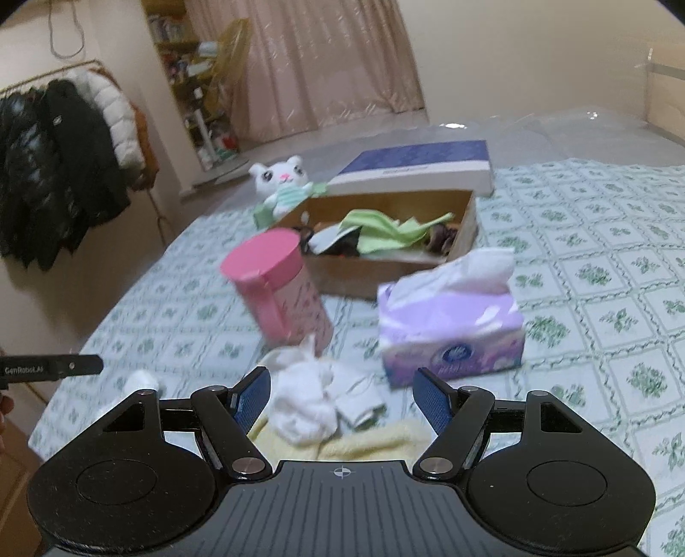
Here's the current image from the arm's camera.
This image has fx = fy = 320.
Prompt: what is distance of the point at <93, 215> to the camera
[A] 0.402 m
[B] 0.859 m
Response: B

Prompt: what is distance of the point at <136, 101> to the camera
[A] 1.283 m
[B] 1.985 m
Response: A

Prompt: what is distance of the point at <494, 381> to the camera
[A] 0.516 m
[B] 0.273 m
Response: B

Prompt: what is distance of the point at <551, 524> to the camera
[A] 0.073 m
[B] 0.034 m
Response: B

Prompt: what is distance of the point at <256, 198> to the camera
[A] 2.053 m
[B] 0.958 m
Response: B

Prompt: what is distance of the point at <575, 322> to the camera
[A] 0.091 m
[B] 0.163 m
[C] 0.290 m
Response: C

